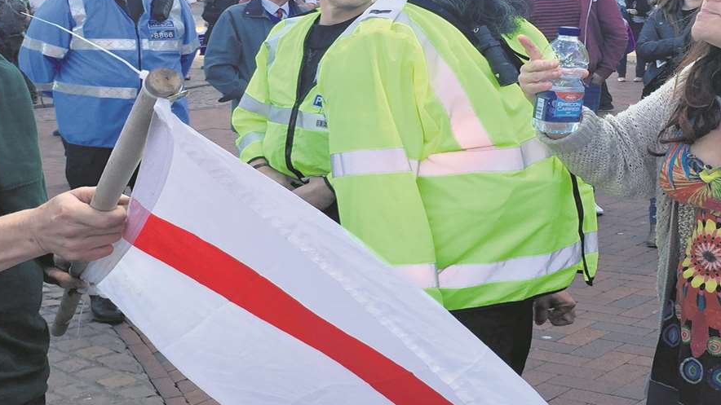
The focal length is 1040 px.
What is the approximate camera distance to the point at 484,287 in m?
2.60

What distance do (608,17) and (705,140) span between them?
18.5 ft

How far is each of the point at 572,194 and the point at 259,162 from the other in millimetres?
1630

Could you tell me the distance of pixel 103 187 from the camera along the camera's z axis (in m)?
1.59

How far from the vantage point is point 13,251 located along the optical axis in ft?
5.38

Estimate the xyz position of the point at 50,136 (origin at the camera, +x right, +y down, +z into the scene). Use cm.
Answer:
(-382, -82, 1272)

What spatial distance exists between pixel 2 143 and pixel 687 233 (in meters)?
1.46

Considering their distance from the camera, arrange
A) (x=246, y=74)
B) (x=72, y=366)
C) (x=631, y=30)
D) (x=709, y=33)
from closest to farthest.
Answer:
1. (x=709, y=33)
2. (x=72, y=366)
3. (x=246, y=74)
4. (x=631, y=30)

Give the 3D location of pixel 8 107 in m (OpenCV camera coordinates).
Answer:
(-0.64, -0.17, 1.87)

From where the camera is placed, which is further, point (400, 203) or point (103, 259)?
point (400, 203)

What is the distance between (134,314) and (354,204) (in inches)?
31.1

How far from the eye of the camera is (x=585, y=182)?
8.94 ft

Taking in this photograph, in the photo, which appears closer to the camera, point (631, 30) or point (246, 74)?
point (246, 74)

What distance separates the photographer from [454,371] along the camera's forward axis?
1.66 metres

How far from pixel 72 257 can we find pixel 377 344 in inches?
20.4

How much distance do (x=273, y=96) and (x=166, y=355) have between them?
91.9 inches

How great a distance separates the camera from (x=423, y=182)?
2601 mm

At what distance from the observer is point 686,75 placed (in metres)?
2.39

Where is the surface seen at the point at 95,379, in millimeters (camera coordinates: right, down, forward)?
(-1224, 813, 4808)

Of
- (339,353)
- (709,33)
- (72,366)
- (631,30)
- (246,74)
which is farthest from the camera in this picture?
(631,30)

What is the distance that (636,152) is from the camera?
253cm

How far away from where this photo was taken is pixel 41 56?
5428mm

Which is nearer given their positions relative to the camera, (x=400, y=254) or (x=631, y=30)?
(x=400, y=254)
